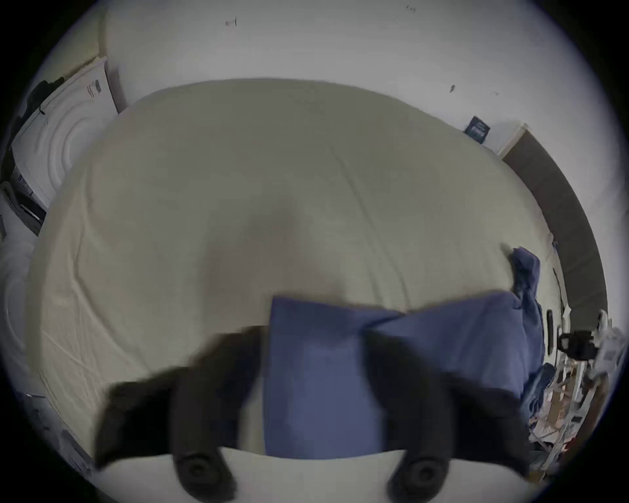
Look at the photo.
Question: depth check: point x=449, y=187 beyond point x=233, y=186?
Answer: Yes

Question: depth check: point x=381, y=170 beyond point x=335, y=271?
Answer: Yes

Question: Estimate the real-world distance between point x=449, y=187 and point x=381, y=170. Give it in inches. Leave out the unit.
Answer: 6.6

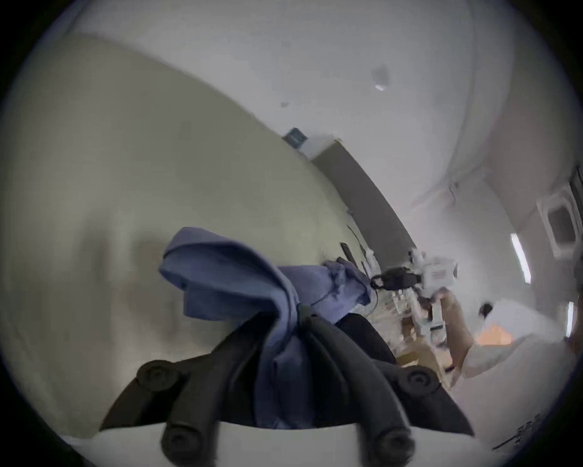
Question: depth check: point x=397, y=137 beyond point x=336, y=279?
Answer: Yes

Question: depth check: point x=163, y=292 beyond point x=332, y=217?
Answer: No

Question: Estimate the real-world distance between point x=336, y=279 and point x=397, y=137. Give it in inches. Leave out the unit.
Answer: 80.5

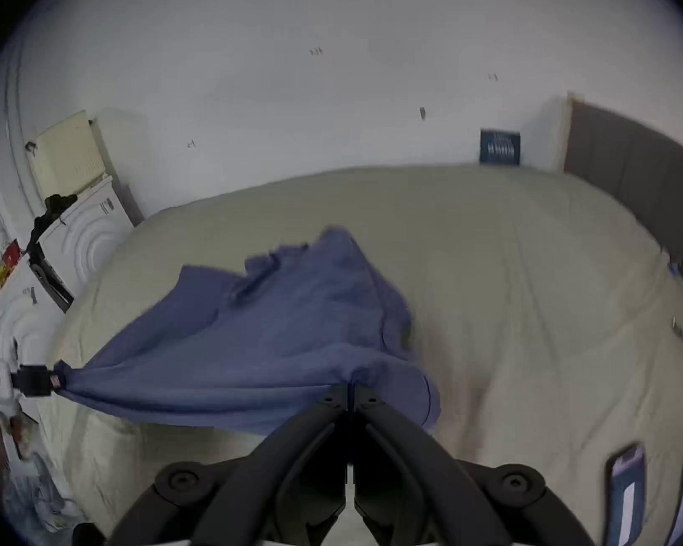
Question: depth check: point x=541, y=269 beyond point x=523, y=343?
Answer: Yes

Question: depth check: point x=359, y=131 beyond point x=408, y=425?
Answer: Yes

Question: Estimate the real-world distance between point x=541, y=269 and point x=555, y=323. Give it in inches. Leave out the unit.
Answer: 4.1

